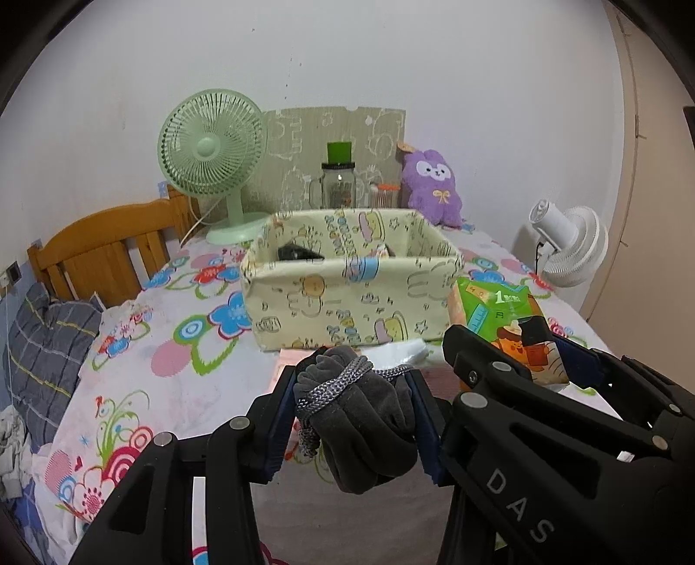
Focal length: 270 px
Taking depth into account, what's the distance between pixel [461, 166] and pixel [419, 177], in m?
0.202 meters
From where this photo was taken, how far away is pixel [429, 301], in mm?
242 millimeters
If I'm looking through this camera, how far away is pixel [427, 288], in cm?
23.2 centimeters
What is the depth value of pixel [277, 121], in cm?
53.9 centimeters
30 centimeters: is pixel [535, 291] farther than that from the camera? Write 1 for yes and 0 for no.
1
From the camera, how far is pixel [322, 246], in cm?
35.3 centimeters
